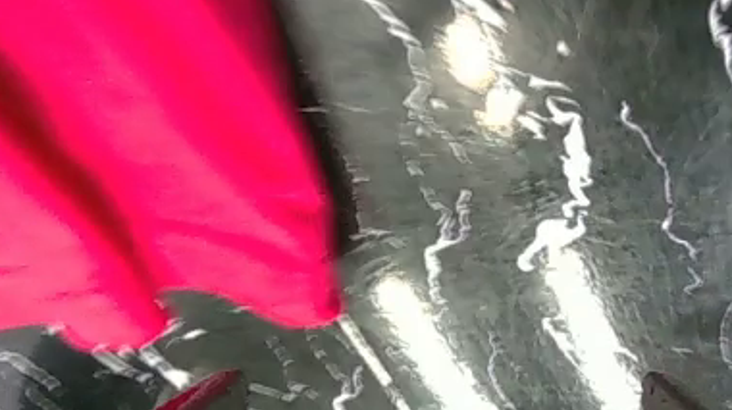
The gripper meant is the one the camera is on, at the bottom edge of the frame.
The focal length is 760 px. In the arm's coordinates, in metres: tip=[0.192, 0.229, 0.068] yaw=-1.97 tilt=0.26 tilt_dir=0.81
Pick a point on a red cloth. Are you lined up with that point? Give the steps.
Red cloth: at (66, 141)
Where the gripper would land: (500, 206)
Error right in the image ≈ -0.107 m
Error up in the image ≈ 0.015 m
Image right, in the arm's axes = (cos(yaw), sin(yaw)) = (cos(-1.97), sin(-1.97)) = (-0.389, -0.921)
Image up, in the arm's axes = (-sin(yaw), cos(yaw)) = (0.921, -0.389)
Move = error right · image right + error up · image up = -0.107 · (-0.389, -0.921) + 0.015 · (0.921, -0.389) = (0.055, 0.093) m
New position = tip + move = (0.192, 0.229) + (0.055, 0.093) = (0.247, 0.322) m
Length of the move = √(0.055² + 0.093²) = 0.108 m
Lined up (within 0.02 m)? 0.108 ≥ 0.02, so no
